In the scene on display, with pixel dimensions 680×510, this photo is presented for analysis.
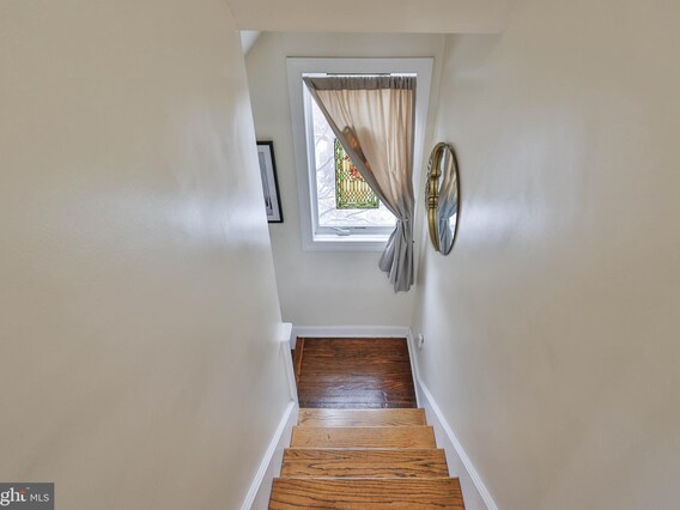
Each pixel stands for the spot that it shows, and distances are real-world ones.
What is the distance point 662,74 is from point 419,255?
2.49 m

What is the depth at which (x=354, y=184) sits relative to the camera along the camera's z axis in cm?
303

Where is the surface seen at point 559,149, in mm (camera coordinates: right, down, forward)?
(529, -255, 887)

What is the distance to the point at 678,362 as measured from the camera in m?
0.56

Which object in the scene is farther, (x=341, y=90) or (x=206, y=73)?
(x=341, y=90)

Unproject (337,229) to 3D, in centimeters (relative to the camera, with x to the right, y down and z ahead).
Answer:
(-2, -21, 314)

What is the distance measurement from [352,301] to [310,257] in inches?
23.2

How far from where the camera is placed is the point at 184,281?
0.94 meters

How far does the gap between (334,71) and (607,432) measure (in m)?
2.31

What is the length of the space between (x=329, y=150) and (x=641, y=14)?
2318 millimetres

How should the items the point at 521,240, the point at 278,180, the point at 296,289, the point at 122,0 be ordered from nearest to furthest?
the point at 122,0, the point at 521,240, the point at 278,180, the point at 296,289

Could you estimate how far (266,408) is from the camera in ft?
5.71

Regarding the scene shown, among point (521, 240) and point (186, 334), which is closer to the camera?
point (186, 334)

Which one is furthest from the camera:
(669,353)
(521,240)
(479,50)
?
(479,50)

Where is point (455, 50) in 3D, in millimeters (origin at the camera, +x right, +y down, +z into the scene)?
(611, -1077, 1966)

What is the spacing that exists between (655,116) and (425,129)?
2.05 meters

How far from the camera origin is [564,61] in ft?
2.86

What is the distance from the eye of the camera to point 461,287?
179cm

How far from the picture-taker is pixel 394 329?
11.8 feet

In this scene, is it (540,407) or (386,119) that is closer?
(540,407)

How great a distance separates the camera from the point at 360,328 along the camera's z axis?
3.61 metres

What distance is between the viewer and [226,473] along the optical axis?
4.00 ft

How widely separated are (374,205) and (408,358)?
1442 mm
